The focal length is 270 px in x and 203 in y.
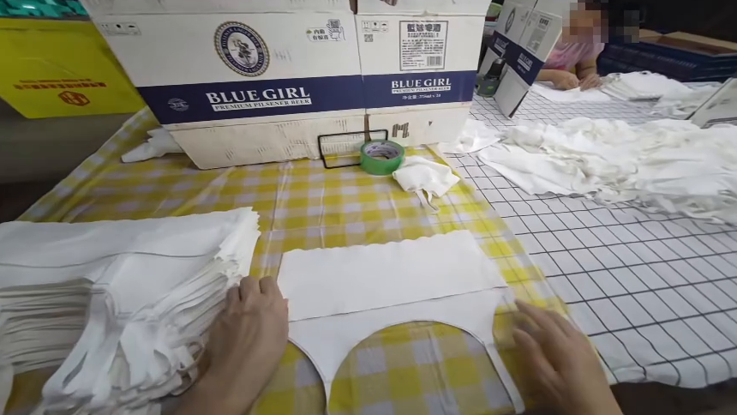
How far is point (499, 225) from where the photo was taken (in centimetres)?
47.7

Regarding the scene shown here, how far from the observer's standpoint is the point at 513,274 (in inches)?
16.34

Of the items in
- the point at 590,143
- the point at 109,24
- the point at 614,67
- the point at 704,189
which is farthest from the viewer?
the point at 614,67

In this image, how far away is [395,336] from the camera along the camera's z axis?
359 mm

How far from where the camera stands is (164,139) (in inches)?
24.30

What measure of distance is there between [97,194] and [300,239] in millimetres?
414

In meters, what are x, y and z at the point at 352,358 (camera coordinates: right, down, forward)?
(-0.016, 0.227, 0.347)

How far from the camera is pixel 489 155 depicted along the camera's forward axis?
628 mm

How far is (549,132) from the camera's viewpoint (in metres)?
0.600

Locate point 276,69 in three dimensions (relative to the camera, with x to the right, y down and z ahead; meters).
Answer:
(-0.157, -0.314, 0.438)

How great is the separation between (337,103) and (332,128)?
0.067 metres

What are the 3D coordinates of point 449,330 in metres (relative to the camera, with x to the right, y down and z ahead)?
(0.103, 0.202, 0.361)

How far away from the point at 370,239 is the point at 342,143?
0.981 feet

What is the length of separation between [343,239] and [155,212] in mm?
337

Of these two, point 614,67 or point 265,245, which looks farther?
point 614,67

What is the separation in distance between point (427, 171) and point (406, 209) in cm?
11.5

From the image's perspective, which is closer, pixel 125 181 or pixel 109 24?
pixel 109 24

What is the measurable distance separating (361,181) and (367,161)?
0.062 m

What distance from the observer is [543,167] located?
0.571 m

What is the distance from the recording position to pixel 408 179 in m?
0.535

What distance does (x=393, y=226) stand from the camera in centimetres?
48.3

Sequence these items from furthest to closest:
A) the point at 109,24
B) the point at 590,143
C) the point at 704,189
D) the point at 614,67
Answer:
the point at 614,67, the point at 590,143, the point at 704,189, the point at 109,24
